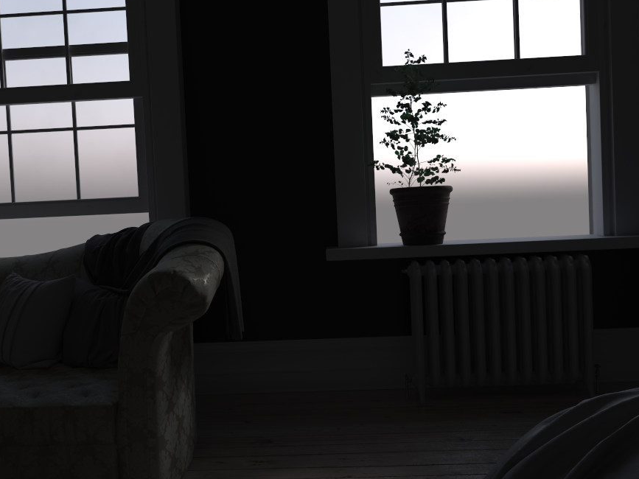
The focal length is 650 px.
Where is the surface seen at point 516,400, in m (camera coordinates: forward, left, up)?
(3.79, -1.13, -0.93)

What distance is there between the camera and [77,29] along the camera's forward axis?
13.2 feet

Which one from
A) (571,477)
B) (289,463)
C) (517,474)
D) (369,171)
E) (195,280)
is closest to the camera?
(571,477)

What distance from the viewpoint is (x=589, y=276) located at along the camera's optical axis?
12.2ft

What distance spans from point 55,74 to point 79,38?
266mm

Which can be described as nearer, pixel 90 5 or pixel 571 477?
pixel 571 477

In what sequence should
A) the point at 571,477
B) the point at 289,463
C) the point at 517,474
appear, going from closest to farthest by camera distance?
1. the point at 571,477
2. the point at 517,474
3. the point at 289,463

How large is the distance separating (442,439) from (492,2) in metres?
2.57

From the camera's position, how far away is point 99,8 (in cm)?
402

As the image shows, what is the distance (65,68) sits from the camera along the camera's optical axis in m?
4.05

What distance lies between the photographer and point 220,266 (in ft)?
9.01

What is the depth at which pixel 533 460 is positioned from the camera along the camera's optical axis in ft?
5.13

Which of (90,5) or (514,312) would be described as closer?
(514,312)

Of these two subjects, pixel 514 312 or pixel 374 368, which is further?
pixel 374 368

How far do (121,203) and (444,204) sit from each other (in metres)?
2.00

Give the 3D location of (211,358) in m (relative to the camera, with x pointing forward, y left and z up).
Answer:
(4.17, 0.69, -0.76)

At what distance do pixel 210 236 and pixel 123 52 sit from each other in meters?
1.78

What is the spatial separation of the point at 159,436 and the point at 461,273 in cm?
197

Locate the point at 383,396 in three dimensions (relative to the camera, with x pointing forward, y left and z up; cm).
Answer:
(399, -39, -95)

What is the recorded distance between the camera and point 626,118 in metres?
3.94

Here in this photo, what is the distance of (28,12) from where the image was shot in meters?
4.03

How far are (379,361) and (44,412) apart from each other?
2.18 meters

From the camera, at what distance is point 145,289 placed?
97.7 inches
